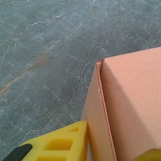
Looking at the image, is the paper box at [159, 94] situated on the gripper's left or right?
right
